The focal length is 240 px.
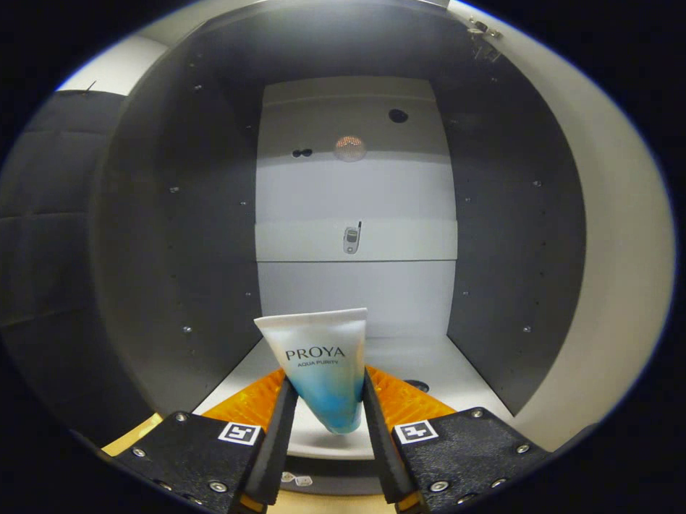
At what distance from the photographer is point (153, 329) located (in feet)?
0.49

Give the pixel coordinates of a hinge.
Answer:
(484, 37)

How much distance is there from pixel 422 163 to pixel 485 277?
9.37 inches

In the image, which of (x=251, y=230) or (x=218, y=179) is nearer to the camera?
(x=218, y=179)

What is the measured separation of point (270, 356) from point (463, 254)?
35.6 centimetres

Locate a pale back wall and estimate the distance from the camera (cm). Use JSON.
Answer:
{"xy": [355, 192], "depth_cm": 37.2}

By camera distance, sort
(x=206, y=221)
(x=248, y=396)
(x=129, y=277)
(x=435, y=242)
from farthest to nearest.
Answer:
(x=435, y=242) > (x=206, y=221) > (x=129, y=277) > (x=248, y=396)

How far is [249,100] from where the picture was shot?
305 millimetres

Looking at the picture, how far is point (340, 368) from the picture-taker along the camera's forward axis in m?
0.10

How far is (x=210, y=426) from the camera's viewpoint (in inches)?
2.19

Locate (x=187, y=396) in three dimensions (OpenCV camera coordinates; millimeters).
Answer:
(-166, 171, 170)

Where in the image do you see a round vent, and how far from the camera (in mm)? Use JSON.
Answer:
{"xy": [349, 147], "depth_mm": 371}

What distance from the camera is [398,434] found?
59 mm

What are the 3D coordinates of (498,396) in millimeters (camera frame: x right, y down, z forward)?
(190, 187, 188)

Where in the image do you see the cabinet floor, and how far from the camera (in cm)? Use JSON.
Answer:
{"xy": [428, 362], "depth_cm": 30.5}

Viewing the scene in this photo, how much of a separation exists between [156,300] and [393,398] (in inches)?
8.18

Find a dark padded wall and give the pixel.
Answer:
(44, 214)

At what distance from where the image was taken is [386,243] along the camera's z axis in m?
0.37

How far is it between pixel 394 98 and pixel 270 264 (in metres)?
0.44

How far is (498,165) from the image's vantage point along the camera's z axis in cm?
21.8

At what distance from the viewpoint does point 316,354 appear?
103 mm
